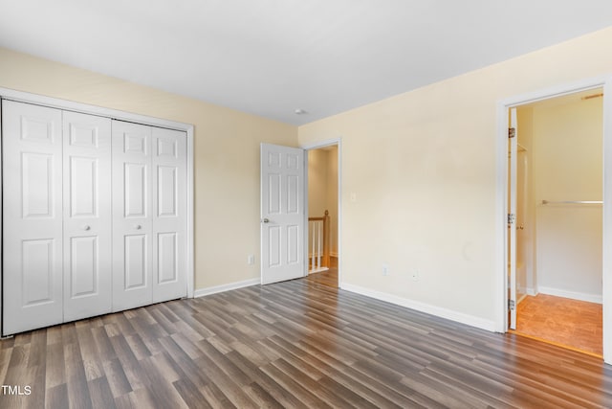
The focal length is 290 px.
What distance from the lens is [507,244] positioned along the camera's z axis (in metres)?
2.62

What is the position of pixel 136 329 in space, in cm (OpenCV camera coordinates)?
(-156, 115, 263)

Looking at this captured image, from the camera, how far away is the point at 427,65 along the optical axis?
266cm

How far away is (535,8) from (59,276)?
14.4 ft

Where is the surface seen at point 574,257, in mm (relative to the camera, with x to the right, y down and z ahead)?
(3388, 664, 3607)

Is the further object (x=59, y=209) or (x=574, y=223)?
(x=574, y=223)

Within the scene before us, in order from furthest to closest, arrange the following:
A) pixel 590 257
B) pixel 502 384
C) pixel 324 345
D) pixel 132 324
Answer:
pixel 590 257, pixel 132 324, pixel 324 345, pixel 502 384

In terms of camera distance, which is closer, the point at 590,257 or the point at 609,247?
the point at 609,247

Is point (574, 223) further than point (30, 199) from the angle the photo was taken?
Yes

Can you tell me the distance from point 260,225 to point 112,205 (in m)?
1.85

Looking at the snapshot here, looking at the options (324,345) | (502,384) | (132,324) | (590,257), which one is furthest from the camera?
(590,257)

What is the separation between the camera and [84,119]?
2.84 metres

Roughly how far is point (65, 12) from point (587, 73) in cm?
382

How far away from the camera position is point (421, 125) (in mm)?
3143

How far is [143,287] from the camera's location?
3.22 meters

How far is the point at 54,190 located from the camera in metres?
2.68

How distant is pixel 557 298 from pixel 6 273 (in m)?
5.89

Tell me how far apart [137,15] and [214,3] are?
0.59 metres

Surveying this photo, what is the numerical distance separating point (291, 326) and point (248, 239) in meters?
1.67

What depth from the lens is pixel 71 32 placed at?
220 centimetres

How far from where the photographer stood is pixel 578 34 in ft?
7.06

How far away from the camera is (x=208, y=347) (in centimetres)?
231

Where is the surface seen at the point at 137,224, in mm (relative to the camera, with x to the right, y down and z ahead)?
(-1874, 223, 3172)
